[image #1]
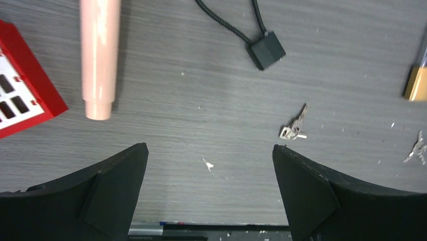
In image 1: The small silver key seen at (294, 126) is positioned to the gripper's right.
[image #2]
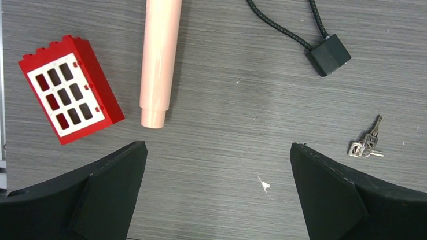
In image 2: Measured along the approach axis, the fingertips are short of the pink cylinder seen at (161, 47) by 5in.
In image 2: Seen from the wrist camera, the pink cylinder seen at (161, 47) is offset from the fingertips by 2in to the left.
